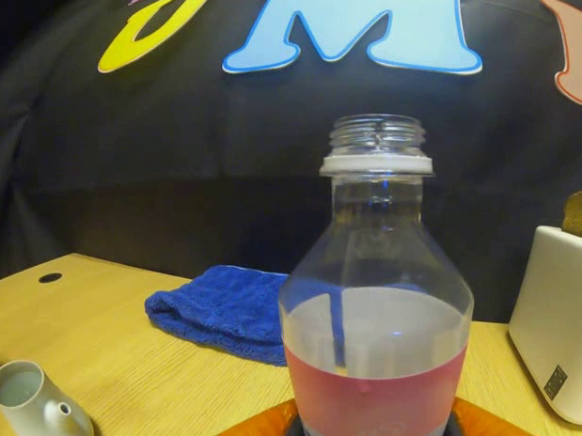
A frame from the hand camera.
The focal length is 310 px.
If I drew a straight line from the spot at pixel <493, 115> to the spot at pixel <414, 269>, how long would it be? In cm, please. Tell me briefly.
~35.6 cm
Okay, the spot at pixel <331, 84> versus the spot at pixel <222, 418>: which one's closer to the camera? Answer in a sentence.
The spot at pixel <222, 418> is in front.
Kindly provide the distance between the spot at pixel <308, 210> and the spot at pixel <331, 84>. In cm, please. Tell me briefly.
Straight line: 19.2 cm.
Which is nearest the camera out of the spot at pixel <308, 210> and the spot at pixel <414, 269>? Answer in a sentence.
That would be the spot at pixel <414, 269>.
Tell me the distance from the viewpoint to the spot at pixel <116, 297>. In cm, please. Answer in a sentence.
That's 38.6 cm.
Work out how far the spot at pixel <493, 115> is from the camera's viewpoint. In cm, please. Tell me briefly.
Estimated at 29.9 cm.
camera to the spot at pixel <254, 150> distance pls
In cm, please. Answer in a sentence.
It's roughly 38.9 cm from the lens.
